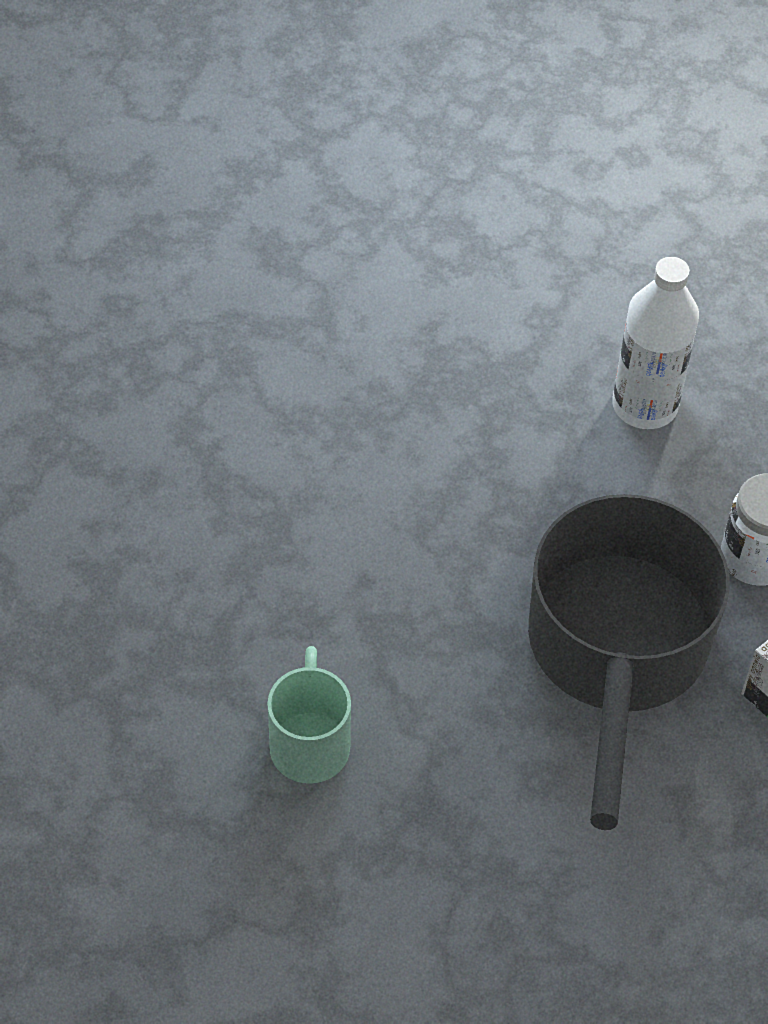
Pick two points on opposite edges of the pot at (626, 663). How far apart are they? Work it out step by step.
Real size ≈ 15.1 cm
Edge pixels: (528, 629), (690, 685)
Size in pixels = √((690 − 528)² + (685 − 629)²) = 171 px
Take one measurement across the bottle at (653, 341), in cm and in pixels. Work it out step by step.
Real size ≈ 6.4 cm
Edge pixels: (624, 336), (691, 349)
Size in pixels = √((691 − 624)² + (349 − 336)²) = 68 px
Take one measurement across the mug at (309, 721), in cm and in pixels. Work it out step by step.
Real size ≈ 11.5 cm
Edge pixels: (309, 647), (309, 782)
Size in pixels = 782 − 647 = 135 px
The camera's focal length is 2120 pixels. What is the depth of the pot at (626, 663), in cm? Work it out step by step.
Distance = focal length × real size / size in pixels = 2120 × 15.1 / 171 = 187.2 cm
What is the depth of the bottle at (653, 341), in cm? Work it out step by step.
Distance = focal length × real size / size in pixels = 2120 × 6.4 / 68 = 199.5 cm
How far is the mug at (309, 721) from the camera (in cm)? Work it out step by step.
Distance = focal length × real size / size in pixels = 2120 × 11.5 / 135 = 180.6 cm
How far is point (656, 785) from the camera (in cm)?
182.6
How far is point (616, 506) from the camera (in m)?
1.89
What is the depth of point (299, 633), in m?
1.91
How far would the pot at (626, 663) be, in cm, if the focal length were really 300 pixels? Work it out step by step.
Distance = focal length × real size / size in pixels = 300 × 15.1 / 171 = 26.5 cm
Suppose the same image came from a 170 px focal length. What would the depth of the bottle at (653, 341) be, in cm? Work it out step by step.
Distance = focal length × real size / size in pixels = 170 × 6.4 / 68 = 16.0 cm
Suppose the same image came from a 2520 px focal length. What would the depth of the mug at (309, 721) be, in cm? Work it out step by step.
Distance = focal length × real size / size in pixels = 2520 × 11.5 / 135 = 214.7 cm
